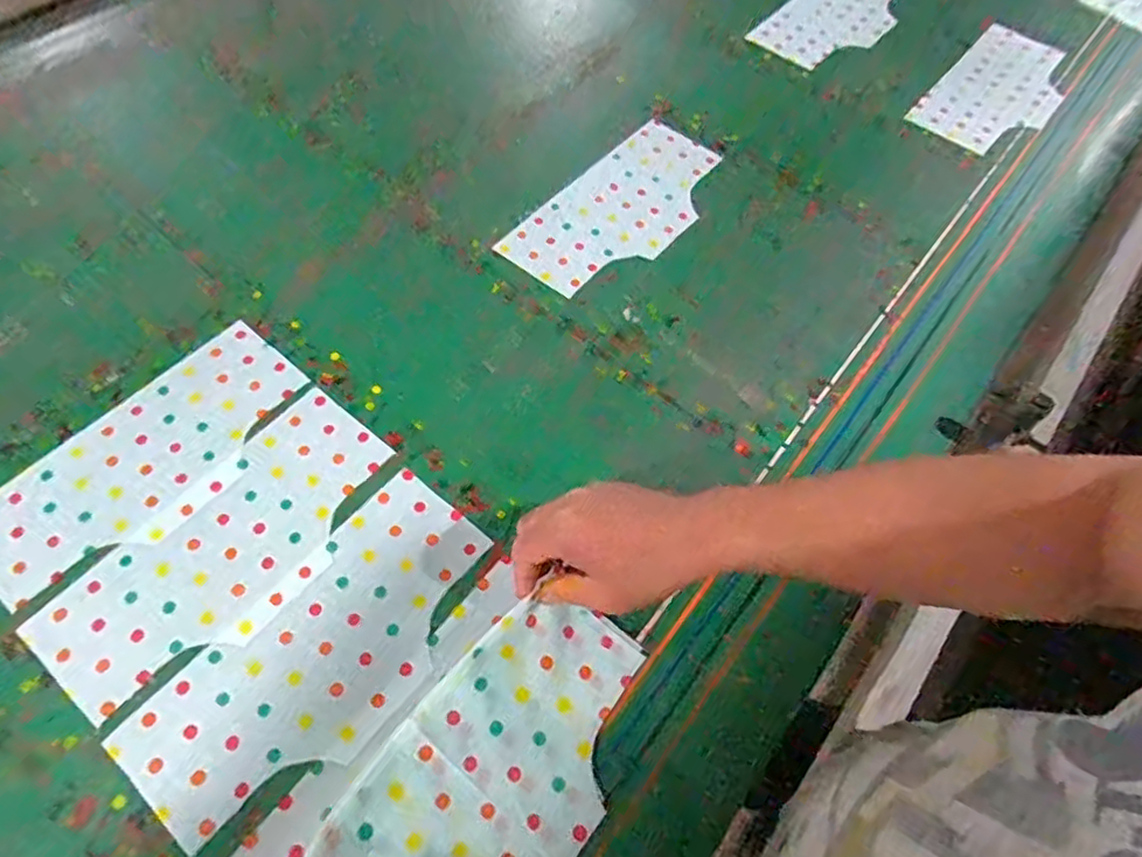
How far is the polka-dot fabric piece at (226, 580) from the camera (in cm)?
54.4
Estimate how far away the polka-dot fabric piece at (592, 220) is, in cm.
75.2
